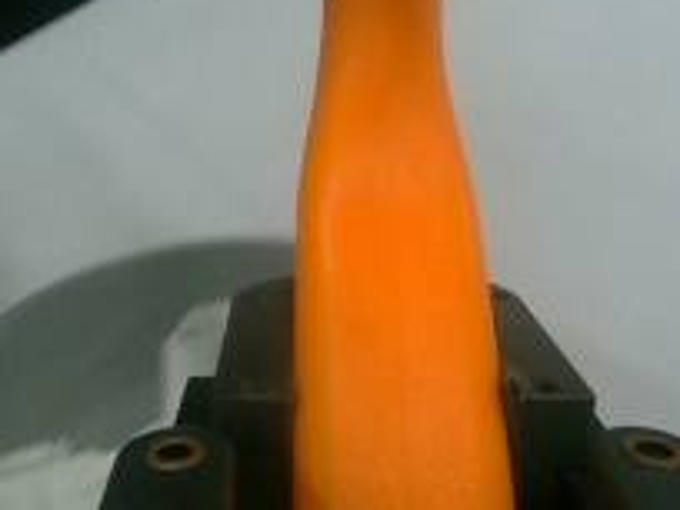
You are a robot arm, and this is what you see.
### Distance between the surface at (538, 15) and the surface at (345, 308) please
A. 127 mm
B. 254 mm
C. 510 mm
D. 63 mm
B

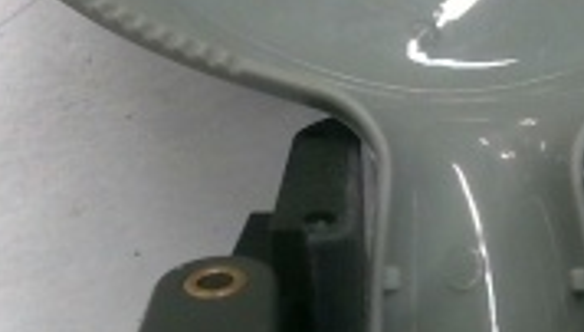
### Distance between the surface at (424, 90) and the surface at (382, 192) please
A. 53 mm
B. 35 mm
B

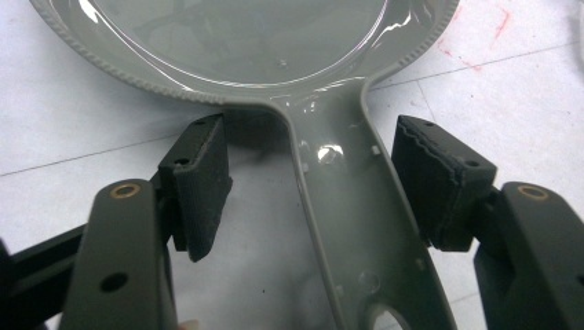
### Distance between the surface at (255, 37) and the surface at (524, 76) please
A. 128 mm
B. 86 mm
A

